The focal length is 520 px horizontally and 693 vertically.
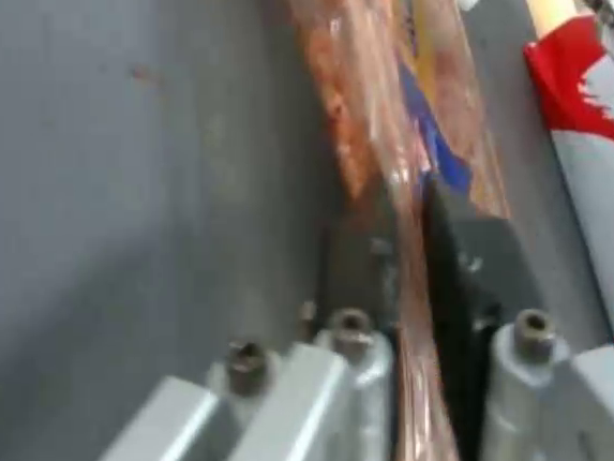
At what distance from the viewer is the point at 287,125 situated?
6.38 inches

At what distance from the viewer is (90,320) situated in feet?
0.338

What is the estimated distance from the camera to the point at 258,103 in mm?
156

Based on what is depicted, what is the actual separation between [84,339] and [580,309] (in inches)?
12.27

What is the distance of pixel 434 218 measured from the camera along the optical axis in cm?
12.3

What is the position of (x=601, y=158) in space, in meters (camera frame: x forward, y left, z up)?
(0.367, -0.221, 0.041)

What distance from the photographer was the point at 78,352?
3.93 inches

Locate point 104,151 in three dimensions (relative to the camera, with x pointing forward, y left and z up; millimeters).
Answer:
(115, 43, 13)

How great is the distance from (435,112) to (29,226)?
0.349ft

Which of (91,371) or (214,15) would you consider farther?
(214,15)

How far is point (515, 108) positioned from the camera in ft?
1.174

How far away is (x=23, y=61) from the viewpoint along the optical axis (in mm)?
109

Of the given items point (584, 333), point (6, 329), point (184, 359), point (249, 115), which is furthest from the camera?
point (584, 333)

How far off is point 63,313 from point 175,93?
52 millimetres

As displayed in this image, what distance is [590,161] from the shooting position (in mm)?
376

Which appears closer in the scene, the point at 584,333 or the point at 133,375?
the point at 133,375

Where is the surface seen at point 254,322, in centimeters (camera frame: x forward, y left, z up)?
(13.0, 1.2, -1.7)

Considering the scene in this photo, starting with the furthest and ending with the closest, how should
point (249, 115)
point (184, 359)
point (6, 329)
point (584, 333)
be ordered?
1. point (584, 333)
2. point (249, 115)
3. point (184, 359)
4. point (6, 329)

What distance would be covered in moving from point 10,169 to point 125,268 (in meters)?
0.025

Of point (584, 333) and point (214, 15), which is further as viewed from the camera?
point (584, 333)

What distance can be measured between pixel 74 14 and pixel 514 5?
43.6 centimetres

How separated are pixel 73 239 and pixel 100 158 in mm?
16

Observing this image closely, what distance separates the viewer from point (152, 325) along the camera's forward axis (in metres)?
0.111
